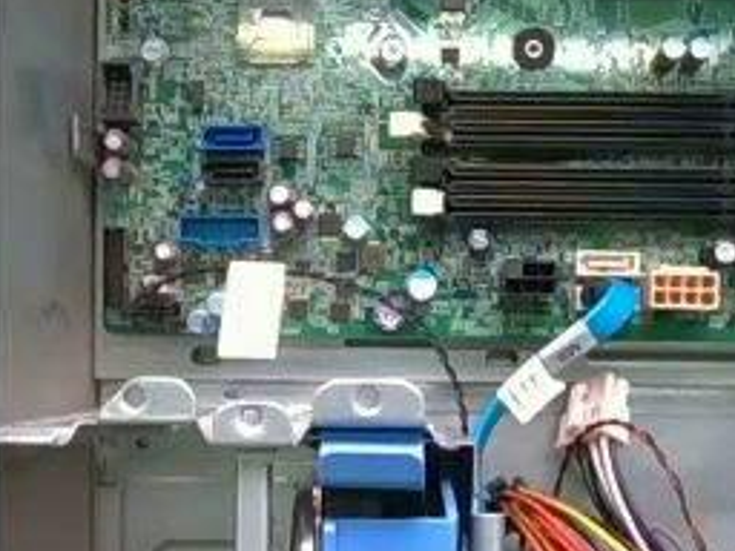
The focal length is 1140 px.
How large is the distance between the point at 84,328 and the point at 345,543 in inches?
6.31

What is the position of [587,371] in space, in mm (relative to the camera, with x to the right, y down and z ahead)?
(62, 27, 320)

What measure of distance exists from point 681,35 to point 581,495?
13.0cm

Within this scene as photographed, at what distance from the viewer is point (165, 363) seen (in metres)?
0.322

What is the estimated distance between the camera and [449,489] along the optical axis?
0.599 ft

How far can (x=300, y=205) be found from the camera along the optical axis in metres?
0.314

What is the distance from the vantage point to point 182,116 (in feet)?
1.048

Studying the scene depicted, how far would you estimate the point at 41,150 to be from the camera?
27.9 centimetres

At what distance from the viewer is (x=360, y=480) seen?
171 mm

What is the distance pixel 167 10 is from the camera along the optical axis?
32.2cm

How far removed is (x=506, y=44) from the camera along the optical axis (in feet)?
1.053

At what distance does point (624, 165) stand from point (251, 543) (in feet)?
0.587

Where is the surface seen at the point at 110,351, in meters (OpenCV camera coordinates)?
(-0.073, 0.022, 0.322)

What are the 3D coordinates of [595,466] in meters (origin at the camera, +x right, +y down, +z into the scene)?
(0.062, 0.052, 0.304)

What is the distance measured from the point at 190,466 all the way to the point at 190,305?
0.158ft

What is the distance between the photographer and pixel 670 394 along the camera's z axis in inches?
12.63

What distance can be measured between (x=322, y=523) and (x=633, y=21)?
200 millimetres

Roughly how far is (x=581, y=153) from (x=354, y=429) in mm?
161
